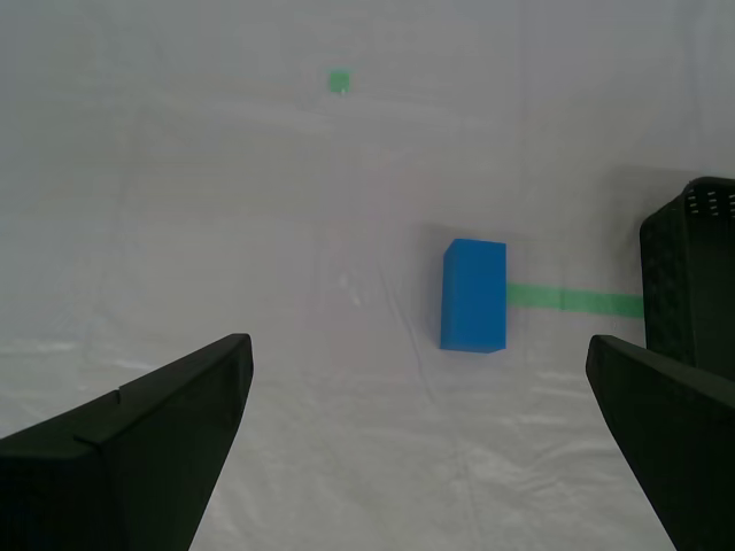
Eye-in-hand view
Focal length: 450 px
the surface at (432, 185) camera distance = 0.38 metres
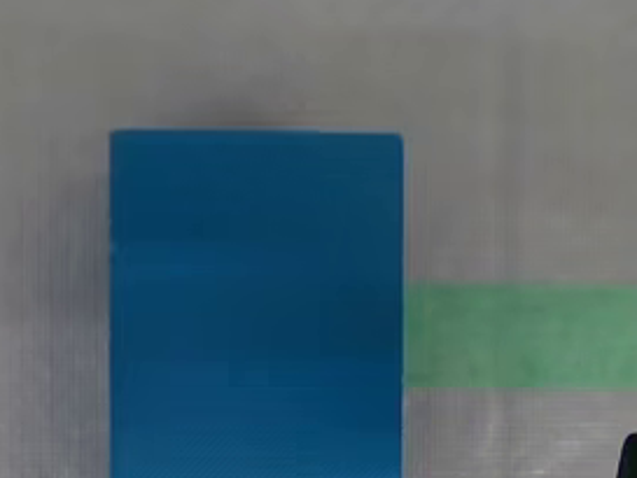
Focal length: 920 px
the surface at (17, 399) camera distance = 0.14 metres
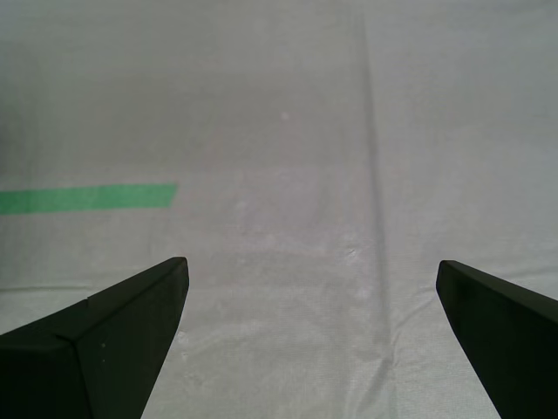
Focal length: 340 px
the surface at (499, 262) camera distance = 0.28 metres
